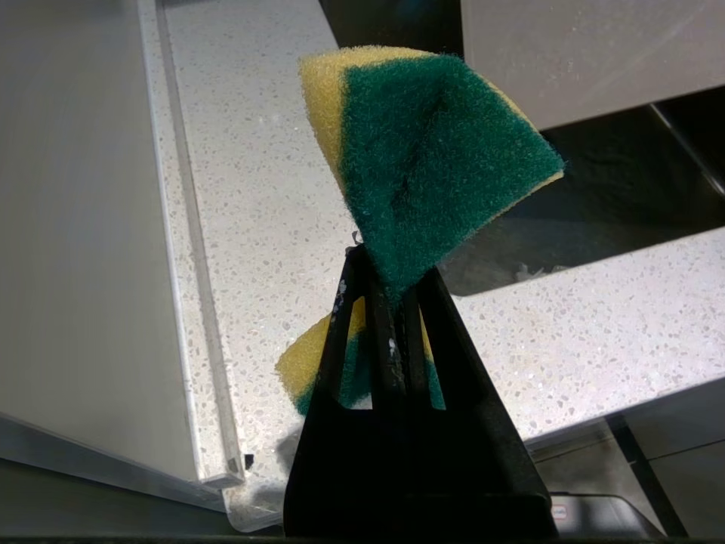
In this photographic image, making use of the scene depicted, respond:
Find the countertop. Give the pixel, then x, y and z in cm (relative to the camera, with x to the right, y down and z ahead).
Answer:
(615, 324), at (18.1, 3.8, 35.7)

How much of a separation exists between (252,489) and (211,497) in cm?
2.6

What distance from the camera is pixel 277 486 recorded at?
297 millimetres

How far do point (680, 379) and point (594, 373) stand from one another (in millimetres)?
59

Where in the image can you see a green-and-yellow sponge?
(427, 158)

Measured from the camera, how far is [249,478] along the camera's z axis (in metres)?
0.301

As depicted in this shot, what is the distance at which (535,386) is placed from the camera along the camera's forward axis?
331mm

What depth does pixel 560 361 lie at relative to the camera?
340 millimetres

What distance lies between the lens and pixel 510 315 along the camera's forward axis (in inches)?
14.01

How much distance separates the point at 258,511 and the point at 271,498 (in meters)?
0.010

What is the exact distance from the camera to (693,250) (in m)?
0.389

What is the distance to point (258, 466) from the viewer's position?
0.305 metres

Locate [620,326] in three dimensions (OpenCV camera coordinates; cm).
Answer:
(18.5, 3.9, 35.6)

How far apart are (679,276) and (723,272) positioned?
3.6cm

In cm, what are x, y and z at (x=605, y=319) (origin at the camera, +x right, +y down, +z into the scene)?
(17.5, 3.5, 35.8)

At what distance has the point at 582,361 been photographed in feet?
1.118
